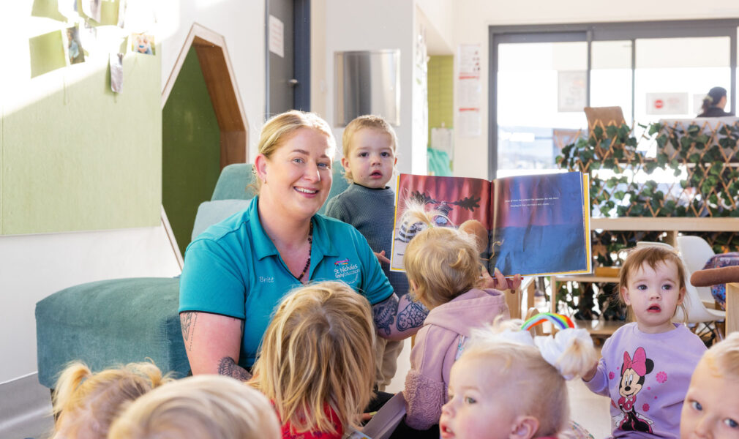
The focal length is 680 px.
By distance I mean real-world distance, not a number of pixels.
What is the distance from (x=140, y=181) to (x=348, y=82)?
8.07 feet

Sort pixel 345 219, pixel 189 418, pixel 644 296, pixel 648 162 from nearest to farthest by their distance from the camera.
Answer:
pixel 189 418
pixel 644 296
pixel 345 219
pixel 648 162

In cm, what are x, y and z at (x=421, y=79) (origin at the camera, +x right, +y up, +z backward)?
(42, 114, -550)

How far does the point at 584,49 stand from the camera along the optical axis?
6.91 meters

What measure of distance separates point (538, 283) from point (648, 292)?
4.74 meters

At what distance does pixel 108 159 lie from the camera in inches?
107

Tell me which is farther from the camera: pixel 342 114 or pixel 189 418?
pixel 342 114

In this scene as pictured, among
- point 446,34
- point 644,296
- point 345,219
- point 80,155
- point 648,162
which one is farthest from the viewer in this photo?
point 446,34

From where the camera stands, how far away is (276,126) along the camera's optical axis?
155 centimetres

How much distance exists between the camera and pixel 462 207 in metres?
1.75

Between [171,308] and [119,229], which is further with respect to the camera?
[119,229]

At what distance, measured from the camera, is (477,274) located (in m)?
1.59

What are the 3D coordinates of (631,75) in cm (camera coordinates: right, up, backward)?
(263, 144, -680)

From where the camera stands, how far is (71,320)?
2.00 m

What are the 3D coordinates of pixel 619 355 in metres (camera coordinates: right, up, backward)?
(0.57, -0.31, -1.55)

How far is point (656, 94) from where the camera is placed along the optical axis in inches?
267

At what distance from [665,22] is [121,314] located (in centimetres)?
650

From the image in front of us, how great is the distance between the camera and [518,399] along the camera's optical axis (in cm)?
100

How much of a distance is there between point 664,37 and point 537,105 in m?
1.39

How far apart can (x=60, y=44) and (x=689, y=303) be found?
2903 mm

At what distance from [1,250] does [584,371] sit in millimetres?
1923

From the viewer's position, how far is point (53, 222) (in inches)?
94.2
